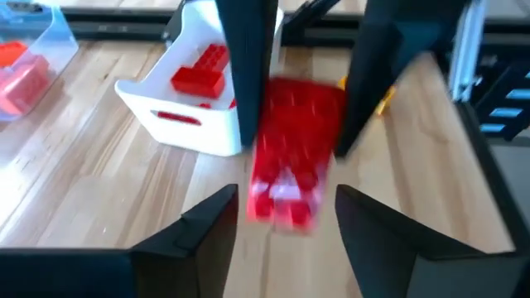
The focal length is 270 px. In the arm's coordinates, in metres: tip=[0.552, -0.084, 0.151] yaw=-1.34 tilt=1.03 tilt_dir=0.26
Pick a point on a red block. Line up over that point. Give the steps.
Red block: at (197, 82)
Going straight down, the gripper lands at: (291, 198)
Gap right in the image ≈ -0.106 m
Gap up in the image ≈ 0.235 m
Image right, in the arm's axes = (cos(yaw), sin(yaw)) = (cos(-1.34), sin(-1.34)) = (0.229, -0.973)
Image up, in the arm's axes = (-sin(yaw), cos(yaw)) = (0.973, 0.229)
Move = gap right * image right + gap up * image up = -0.106 * (0.229, -0.973) + 0.235 * (0.973, 0.229) = (0.204, 0.157) m
New position = tip + move = (0.552, -0.084) + (0.204, 0.157) = (0.756, 0.073) m
Distance to move = sqrt(0.204^2 + 0.157^2) = 0.257 m
Lined up before the move (within 0.02 m)? 0.257 >= 0.02, so no
